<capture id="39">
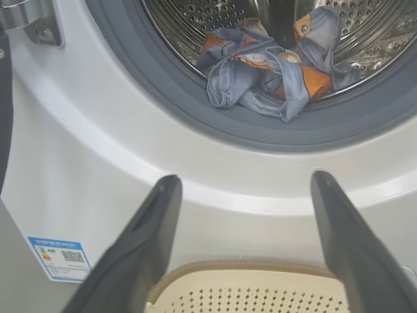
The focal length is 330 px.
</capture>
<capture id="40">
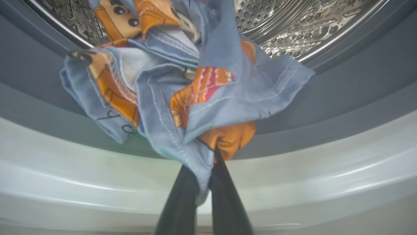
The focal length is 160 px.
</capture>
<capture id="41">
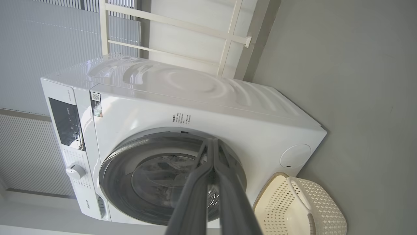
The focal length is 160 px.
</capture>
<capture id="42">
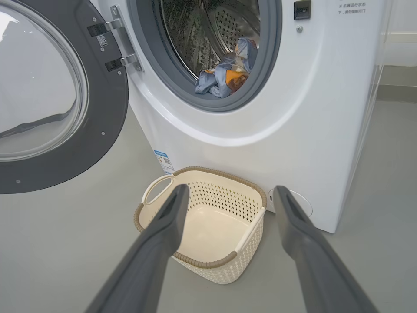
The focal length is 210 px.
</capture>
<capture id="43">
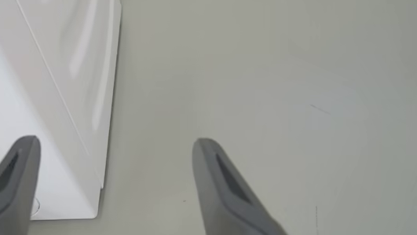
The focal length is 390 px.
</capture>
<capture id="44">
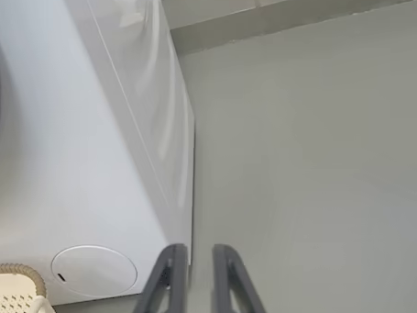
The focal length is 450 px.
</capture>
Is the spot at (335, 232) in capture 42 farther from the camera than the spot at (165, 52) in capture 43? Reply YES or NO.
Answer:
NO.
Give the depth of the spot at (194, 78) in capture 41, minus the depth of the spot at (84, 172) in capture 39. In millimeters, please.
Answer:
260
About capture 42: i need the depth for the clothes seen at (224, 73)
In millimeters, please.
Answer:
432
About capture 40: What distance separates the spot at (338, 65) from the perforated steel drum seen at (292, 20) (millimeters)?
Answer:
267
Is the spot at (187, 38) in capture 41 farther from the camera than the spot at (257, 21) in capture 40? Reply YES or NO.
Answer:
YES.
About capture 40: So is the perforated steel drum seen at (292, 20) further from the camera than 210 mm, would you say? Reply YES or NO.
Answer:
YES.
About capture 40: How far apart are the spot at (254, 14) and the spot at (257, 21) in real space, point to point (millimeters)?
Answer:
16
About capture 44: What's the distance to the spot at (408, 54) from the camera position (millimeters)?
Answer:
849
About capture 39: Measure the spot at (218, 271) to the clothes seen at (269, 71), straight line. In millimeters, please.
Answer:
249
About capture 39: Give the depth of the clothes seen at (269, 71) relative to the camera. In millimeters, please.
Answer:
333
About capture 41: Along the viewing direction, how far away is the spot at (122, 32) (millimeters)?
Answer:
1059
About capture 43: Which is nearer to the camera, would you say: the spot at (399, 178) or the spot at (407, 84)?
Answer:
spot at (399, 178)
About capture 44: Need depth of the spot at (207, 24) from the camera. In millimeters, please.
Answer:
1041
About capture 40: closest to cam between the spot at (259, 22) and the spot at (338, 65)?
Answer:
spot at (338, 65)
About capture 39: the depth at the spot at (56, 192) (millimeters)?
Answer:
376
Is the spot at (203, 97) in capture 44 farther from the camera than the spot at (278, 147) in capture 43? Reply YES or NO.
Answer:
YES.
